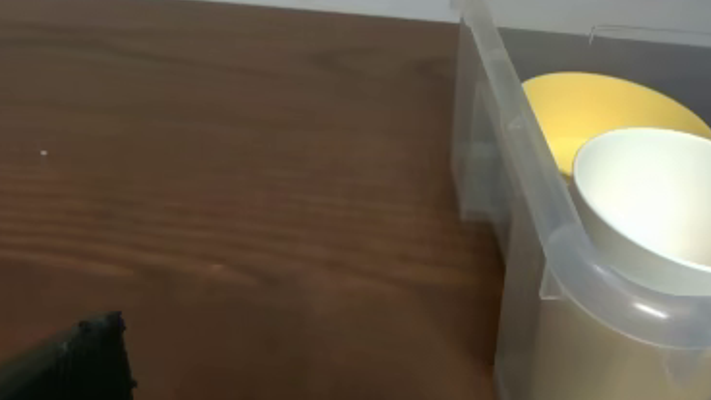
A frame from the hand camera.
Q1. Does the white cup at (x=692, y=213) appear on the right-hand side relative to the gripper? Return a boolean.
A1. True

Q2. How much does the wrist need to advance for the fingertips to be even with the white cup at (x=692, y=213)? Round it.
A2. 12 cm.

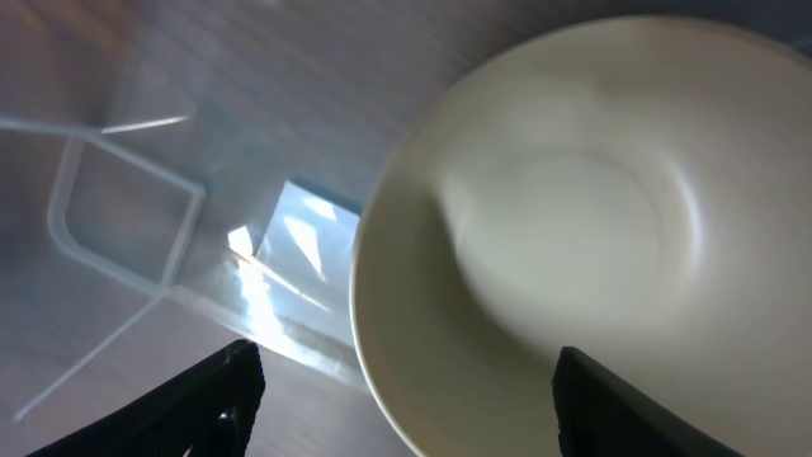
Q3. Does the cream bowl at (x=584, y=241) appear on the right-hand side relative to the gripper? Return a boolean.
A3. True

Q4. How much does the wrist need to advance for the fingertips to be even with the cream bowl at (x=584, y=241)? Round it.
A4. 10 cm.

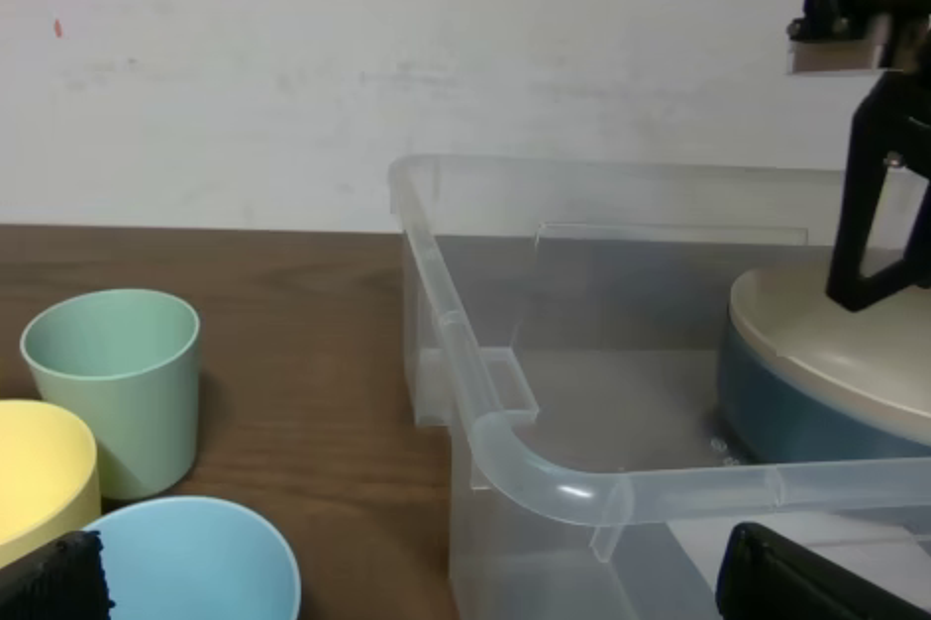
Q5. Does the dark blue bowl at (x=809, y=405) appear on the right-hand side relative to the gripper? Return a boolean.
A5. True

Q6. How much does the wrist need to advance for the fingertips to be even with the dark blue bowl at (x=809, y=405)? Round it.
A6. 19 cm.

